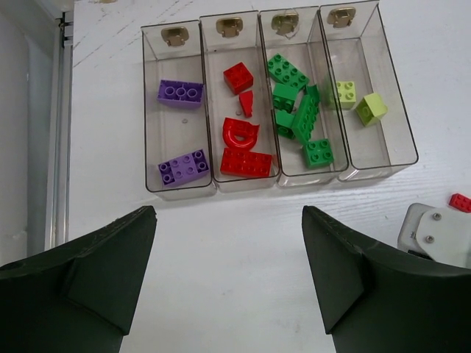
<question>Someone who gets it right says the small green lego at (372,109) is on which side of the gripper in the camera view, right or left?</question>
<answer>right</answer>
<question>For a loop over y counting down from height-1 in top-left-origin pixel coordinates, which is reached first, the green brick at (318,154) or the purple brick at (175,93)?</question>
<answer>the green brick</answer>
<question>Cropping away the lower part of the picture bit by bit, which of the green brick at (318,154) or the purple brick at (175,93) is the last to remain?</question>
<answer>the purple brick</answer>
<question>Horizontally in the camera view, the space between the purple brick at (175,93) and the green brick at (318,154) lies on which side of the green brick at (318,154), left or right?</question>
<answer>left</answer>
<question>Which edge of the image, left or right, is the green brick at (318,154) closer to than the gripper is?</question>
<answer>right</answer>
